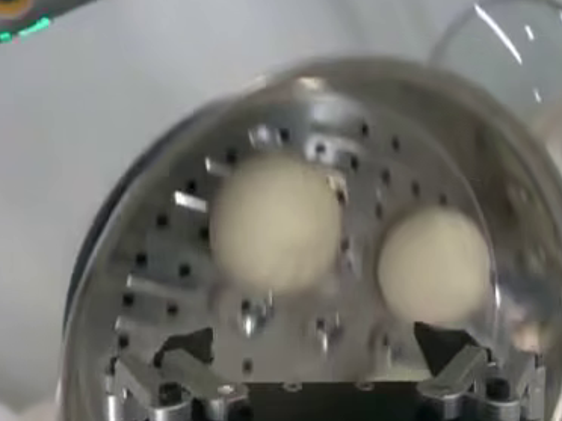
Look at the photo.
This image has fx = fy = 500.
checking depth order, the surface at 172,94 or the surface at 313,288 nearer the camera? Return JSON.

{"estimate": "surface at 313,288"}

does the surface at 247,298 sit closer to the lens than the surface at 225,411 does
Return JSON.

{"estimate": false}

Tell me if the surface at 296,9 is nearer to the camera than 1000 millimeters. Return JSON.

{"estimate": true}

